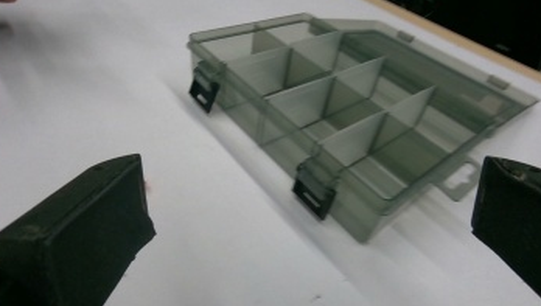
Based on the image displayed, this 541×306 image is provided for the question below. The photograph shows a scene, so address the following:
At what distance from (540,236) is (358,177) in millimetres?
102

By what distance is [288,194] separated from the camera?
213 mm

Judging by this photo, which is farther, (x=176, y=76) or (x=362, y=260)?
(x=176, y=76)

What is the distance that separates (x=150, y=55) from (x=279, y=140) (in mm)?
173

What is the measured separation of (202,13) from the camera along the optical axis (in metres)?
0.395

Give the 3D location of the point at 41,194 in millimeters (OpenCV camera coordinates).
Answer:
(-128, 23, 192)

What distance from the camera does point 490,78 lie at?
345 mm

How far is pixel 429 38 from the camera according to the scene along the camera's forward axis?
1.408 ft

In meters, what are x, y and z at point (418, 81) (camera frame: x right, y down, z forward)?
(0.118, -0.057, 0.262)

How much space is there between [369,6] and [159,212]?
17.18 inches

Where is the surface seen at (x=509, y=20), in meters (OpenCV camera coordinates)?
(1.115, -0.618, 1.520)

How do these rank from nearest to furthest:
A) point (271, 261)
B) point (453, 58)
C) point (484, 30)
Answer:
point (271, 261), point (453, 58), point (484, 30)

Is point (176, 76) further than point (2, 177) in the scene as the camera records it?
Yes

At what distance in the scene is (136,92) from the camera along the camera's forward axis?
0.269m

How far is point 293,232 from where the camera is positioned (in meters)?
0.194

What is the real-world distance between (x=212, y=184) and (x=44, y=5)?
11.98 inches

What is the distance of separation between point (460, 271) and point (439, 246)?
0.017m

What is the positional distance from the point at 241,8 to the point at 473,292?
38.1cm

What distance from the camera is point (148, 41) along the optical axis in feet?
1.086

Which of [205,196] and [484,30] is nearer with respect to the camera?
[205,196]

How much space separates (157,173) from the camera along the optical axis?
0.699ft

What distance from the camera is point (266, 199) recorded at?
0.208 meters

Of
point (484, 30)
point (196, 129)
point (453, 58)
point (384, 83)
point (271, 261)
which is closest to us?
point (271, 261)
